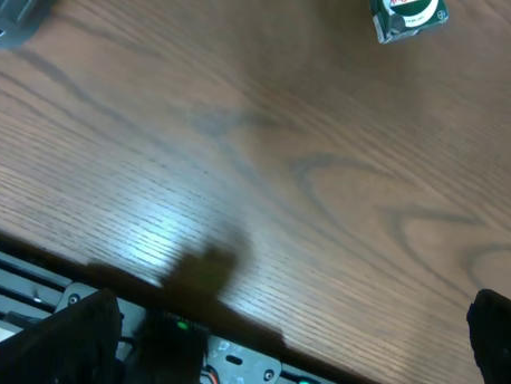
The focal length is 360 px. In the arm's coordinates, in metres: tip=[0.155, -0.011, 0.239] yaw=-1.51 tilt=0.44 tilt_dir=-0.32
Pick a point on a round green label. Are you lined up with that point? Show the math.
Round green label: pixel (406, 8)
Spot straight below the gripper: (244, 204)
Offset right in the image: about 0.142 m
Offset up in the image: about 0.180 m
Image right, in the arm's axes = (cos(yaw), sin(yaw)) = (cos(-1.51), sin(-1.51)) = (0.061, -0.998)
Image up, in the arm's axes = (-sin(yaw), cos(yaw)) = (0.998, 0.061)
Move = offset right * image right + offset up * image up = 0.142 * (0.061, -0.998) + 0.180 * (0.998, 0.061) = (0.188, -0.131) m
Goal = tip + move = (0.155, -0.011) + (0.188, -0.131) = (0.343, -0.142) m
Distance to move = sqrt(0.188^2 + (-0.131)^2) = 0.229 m
Lined up (within 0.02 m)? 0.229 >= 0.02, so no
